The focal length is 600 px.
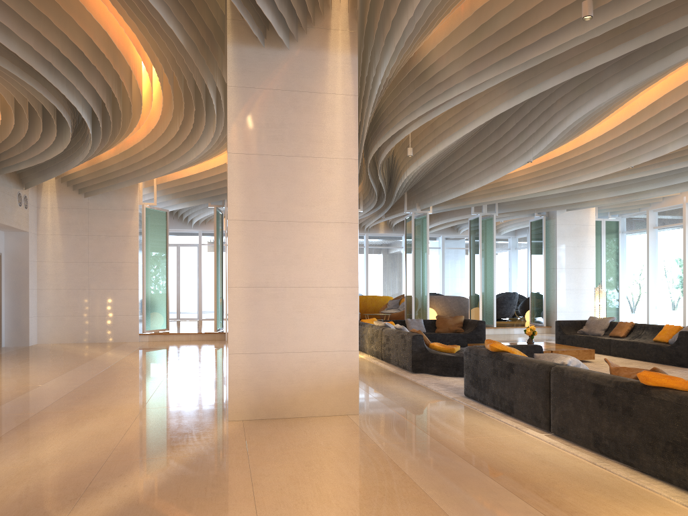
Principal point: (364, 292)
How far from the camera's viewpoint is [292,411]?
5687 mm

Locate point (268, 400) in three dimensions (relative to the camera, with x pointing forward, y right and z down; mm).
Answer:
(5638, -910, 1019)

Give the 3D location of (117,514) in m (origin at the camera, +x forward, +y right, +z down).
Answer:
(3.21, -1.33, 1.20)

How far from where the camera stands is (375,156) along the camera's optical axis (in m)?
11.3

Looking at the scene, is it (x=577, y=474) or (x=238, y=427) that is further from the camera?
(x=238, y=427)

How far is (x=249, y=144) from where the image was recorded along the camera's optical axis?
18.4 feet

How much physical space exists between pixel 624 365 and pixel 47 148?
1032 cm

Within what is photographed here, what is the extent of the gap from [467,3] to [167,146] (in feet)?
21.4

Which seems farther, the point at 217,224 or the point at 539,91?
the point at 217,224

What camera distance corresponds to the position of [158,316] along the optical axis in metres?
15.3

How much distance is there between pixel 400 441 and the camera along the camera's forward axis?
4790 millimetres

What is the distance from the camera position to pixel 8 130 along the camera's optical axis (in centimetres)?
994

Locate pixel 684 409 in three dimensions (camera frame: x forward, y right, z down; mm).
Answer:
(3490, 1873, 686)

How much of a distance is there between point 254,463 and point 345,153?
3085mm

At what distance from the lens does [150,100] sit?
9.09 m

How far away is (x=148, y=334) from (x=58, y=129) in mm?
6186

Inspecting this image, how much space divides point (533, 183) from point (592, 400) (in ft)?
32.6

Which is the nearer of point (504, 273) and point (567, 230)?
point (567, 230)

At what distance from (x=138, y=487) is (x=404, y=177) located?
942 cm

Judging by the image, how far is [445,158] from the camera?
12.6 metres

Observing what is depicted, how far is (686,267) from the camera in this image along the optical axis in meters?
15.5

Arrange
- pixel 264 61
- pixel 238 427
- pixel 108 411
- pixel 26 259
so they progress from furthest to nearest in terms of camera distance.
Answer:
pixel 26 259
pixel 108 411
pixel 264 61
pixel 238 427

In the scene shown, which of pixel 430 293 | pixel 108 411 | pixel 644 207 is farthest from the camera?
pixel 430 293
